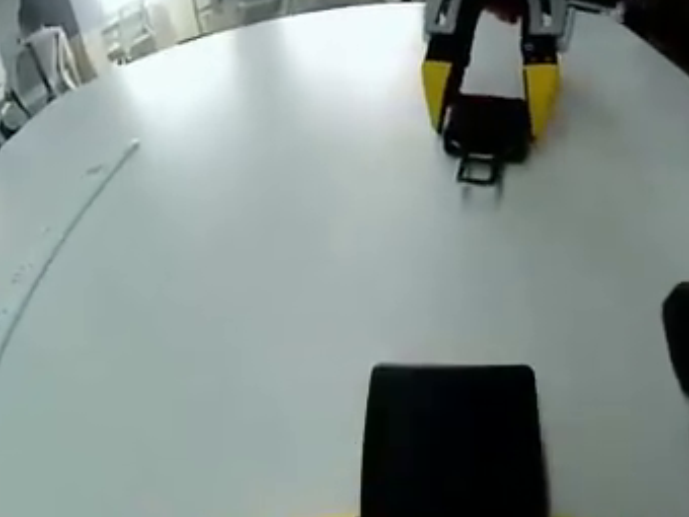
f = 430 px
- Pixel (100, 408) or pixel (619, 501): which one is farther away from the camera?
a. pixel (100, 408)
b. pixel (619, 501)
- a. pixel (100, 408)
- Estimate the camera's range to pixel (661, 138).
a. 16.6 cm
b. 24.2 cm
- b. 24.2 cm
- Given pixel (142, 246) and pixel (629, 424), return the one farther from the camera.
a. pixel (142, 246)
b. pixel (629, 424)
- a. pixel (142, 246)
